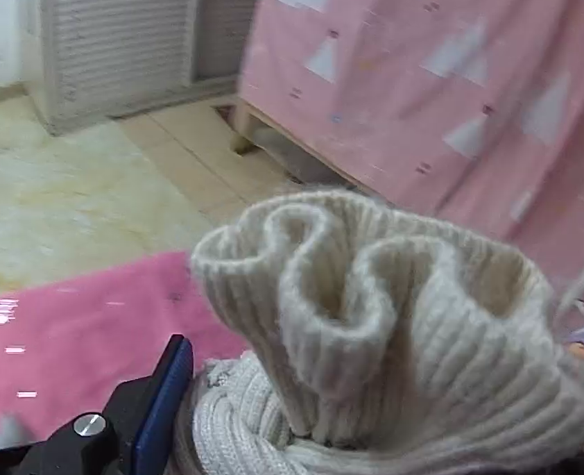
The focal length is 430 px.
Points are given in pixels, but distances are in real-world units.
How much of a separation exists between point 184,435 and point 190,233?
1.432m

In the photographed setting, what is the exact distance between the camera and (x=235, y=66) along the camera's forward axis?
7.644 ft

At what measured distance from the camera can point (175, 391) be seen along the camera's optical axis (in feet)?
0.296

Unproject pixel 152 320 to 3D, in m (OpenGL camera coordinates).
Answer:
(-0.104, -0.062, -0.303)

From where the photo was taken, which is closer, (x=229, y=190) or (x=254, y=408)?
(x=254, y=408)

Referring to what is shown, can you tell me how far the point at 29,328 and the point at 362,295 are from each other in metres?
0.296

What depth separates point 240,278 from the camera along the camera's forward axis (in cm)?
6.7

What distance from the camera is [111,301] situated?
1.006ft

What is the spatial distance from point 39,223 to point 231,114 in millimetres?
1169

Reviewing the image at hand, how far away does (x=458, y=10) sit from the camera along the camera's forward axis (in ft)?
3.554

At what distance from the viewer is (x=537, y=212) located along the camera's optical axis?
1055 mm

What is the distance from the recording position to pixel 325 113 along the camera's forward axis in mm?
1451

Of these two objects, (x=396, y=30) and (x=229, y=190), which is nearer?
(x=396, y=30)

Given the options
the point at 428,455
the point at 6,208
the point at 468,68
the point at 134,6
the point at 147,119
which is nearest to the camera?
the point at 428,455

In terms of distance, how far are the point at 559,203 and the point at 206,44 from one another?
186.6 centimetres

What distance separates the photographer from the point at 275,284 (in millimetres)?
67

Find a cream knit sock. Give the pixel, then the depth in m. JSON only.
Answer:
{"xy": [349, 375], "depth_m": 0.064}

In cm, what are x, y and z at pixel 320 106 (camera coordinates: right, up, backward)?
(10.3, 46.2, -145.6)
